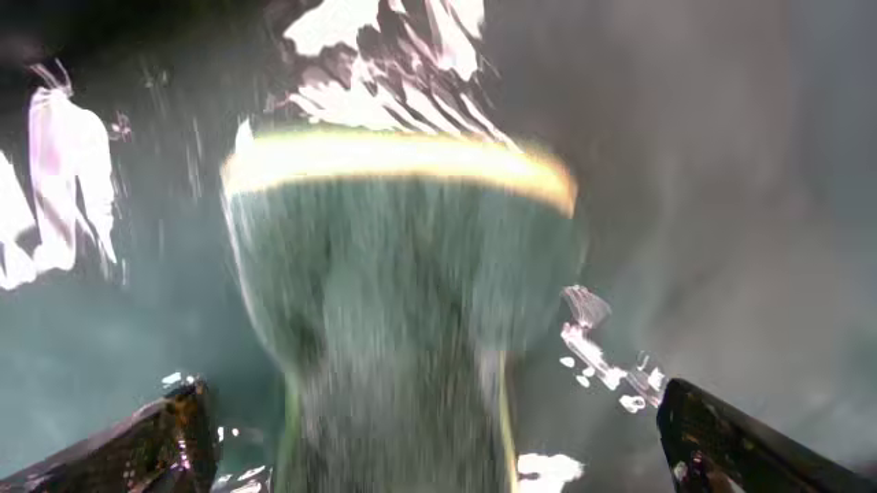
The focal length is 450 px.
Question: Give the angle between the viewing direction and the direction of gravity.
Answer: 17 degrees

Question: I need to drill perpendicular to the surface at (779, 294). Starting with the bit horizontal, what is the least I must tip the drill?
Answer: 90 degrees

